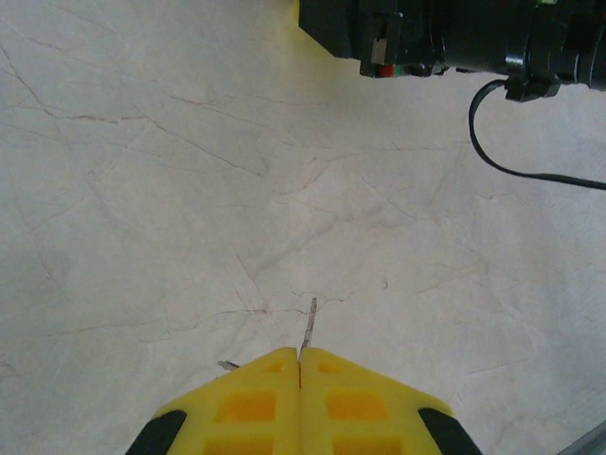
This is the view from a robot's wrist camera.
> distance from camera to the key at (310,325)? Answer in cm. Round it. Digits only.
19
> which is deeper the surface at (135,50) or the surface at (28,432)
surface at (135,50)
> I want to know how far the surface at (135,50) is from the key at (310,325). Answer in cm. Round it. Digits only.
15
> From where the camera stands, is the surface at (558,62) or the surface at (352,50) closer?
surface at (558,62)
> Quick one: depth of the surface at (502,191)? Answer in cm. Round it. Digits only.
34
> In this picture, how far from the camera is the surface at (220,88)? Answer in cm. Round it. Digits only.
18
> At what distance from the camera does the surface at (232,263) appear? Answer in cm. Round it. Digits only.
17
